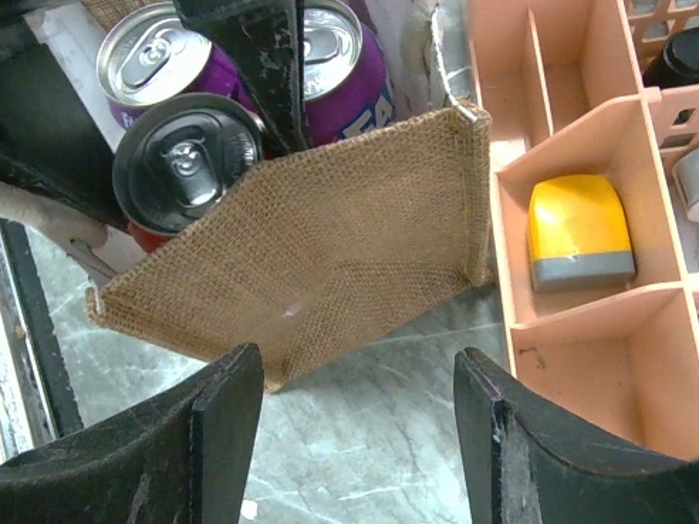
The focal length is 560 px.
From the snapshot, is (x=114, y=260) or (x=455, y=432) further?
(x=455, y=432)

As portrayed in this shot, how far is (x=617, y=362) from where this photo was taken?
0.879 ft

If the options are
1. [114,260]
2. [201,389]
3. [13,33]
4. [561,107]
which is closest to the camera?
[201,389]

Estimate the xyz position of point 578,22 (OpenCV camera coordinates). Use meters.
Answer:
(0.119, -0.124, 0.288)

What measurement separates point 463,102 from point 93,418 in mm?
278

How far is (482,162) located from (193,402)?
12.2 centimetres

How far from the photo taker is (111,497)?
6.1 centimetres

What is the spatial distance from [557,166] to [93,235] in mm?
204

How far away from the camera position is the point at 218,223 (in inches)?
6.74

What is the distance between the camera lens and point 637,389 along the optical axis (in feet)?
0.851

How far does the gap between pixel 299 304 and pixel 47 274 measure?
21.3 cm

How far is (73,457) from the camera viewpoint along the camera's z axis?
7.0 cm

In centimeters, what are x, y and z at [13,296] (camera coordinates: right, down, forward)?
(-21.9, 2.3, 37.3)

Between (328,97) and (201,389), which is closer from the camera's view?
(201,389)

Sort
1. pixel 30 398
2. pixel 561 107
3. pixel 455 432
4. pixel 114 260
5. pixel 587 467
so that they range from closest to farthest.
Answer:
pixel 587 467 < pixel 114 260 < pixel 455 432 < pixel 561 107 < pixel 30 398

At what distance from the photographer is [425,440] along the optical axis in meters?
0.279

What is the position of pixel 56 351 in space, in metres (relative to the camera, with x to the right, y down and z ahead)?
(-0.182, 0.056, 0.351)

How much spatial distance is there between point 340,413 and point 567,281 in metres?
0.134

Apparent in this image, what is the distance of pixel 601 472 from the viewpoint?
0.061 meters

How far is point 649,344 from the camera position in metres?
0.234

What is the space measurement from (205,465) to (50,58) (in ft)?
0.510

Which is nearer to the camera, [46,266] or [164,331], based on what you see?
[164,331]

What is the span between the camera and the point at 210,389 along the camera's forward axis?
0.346 ft
